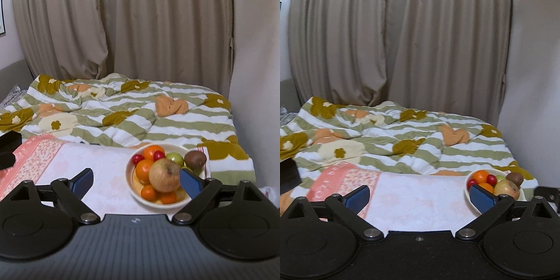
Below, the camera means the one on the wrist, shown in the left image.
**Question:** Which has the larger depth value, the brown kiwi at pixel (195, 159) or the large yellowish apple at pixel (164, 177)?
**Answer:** The brown kiwi.

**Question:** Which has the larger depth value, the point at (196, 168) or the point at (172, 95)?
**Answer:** The point at (172, 95).

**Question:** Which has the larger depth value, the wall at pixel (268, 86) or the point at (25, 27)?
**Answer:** The point at (25, 27).

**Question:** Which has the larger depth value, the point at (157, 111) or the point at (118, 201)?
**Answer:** The point at (157, 111).

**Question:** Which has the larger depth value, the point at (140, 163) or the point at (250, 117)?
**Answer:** The point at (250, 117).

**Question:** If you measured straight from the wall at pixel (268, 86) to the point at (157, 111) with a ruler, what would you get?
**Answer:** Around 67.6cm.

